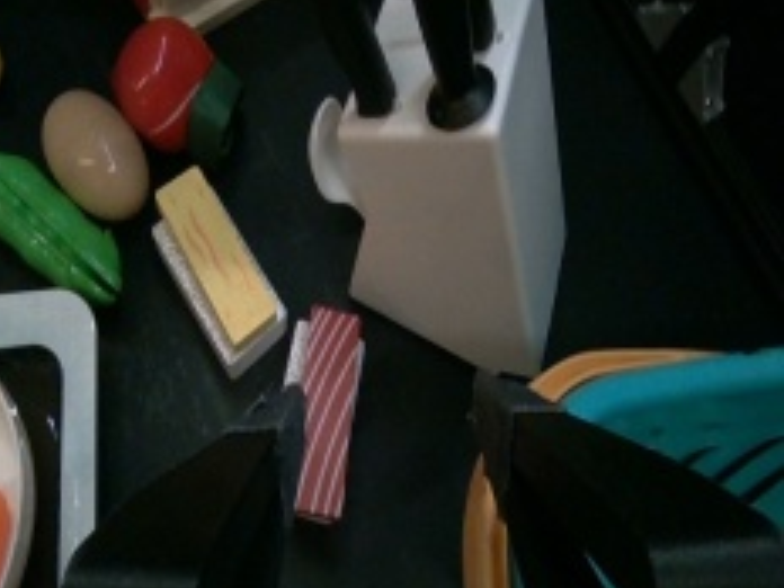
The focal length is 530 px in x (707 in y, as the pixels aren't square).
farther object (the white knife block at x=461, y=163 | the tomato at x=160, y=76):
tomato
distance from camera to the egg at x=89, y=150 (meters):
0.277
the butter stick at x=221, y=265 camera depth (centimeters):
26.8
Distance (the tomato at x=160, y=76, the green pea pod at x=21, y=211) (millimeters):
90
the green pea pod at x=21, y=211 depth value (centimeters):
27.6
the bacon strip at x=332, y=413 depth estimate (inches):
10.0
